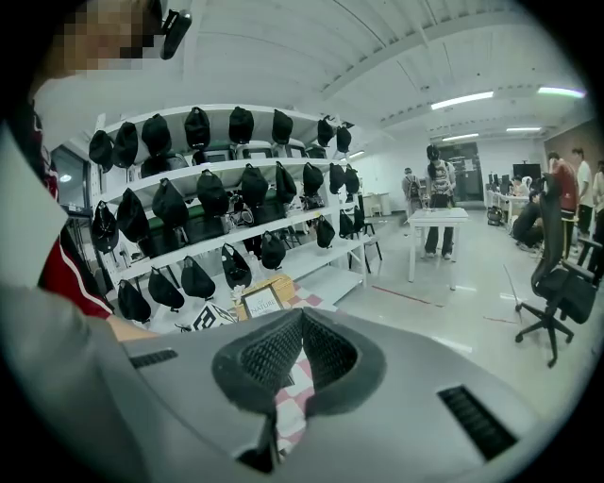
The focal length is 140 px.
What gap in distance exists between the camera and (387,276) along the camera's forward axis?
5.360 feet

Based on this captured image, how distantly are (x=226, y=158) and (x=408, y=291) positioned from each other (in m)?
2.036

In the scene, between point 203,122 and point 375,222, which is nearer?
point 203,122

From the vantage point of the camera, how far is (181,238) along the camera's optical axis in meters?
0.755

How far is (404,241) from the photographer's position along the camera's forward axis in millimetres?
2485

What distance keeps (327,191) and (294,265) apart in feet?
3.437

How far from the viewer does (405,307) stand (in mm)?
1095

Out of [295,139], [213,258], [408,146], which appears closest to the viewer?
[295,139]

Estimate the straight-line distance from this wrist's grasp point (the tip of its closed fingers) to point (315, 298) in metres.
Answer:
0.601

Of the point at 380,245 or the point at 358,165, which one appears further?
the point at 358,165

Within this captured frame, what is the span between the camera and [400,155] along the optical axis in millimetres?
3237

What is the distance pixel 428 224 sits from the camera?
43.98 inches

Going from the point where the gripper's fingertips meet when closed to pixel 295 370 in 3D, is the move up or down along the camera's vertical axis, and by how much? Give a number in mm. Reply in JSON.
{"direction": "down", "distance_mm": 366}

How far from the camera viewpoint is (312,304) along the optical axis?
618mm

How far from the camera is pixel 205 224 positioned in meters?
0.818

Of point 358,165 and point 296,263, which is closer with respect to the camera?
point 296,263

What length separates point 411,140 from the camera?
9.319 feet

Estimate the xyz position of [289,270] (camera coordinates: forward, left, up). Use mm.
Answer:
(1105, 102, -240)

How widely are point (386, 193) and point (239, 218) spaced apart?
4246mm

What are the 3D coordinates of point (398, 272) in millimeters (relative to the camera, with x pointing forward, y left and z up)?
(1655, -1280, -429)

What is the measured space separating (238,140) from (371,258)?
7.772 feet

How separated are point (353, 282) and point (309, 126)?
164.9 centimetres

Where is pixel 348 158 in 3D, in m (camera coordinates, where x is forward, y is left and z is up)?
(1.293, -0.473, 0.833)

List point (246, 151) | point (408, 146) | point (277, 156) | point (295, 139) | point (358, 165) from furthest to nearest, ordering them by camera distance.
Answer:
point (358, 165), point (408, 146), point (295, 139), point (277, 156), point (246, 151)

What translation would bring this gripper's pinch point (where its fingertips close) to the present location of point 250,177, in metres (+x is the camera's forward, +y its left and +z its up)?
(0.606, 0.273, 0.390)

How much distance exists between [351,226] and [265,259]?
2.605 feet

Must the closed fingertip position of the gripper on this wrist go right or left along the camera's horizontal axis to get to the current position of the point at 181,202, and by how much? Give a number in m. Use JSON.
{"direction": "left", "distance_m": 0.580}
